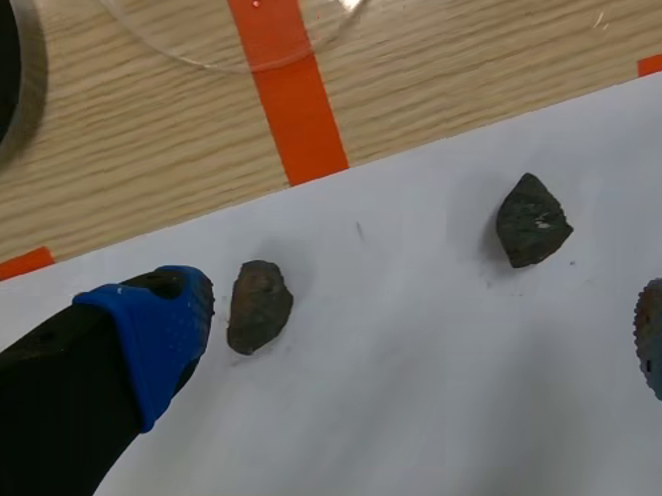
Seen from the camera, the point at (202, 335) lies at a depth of 11.1 cm.
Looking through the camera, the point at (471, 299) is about 17.5 cm away.
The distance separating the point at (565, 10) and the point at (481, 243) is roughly 7.6 cm.
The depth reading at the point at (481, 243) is 17.2 cm.
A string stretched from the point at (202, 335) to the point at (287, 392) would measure 7.8 cm.
